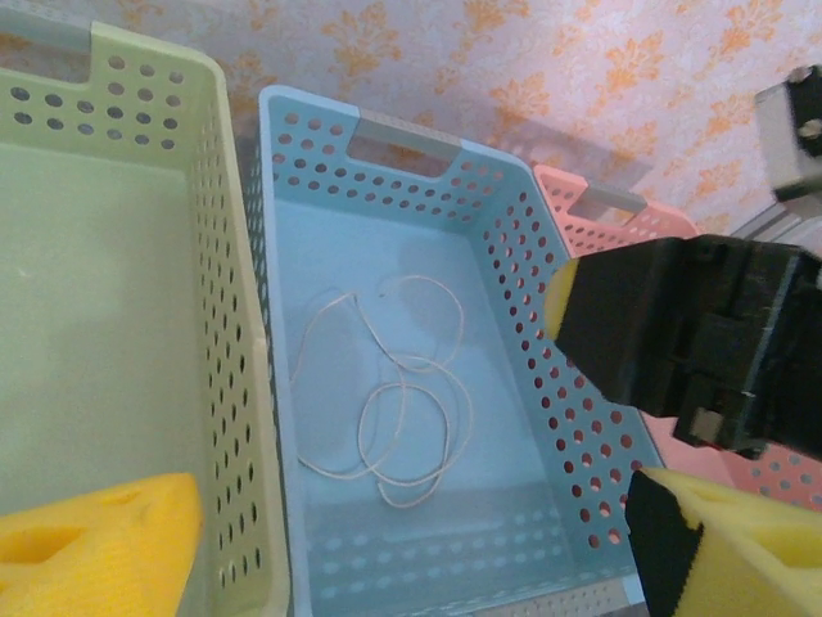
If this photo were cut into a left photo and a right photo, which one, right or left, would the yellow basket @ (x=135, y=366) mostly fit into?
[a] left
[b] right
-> [a] left
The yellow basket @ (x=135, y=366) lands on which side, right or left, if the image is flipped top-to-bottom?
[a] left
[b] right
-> [a] left
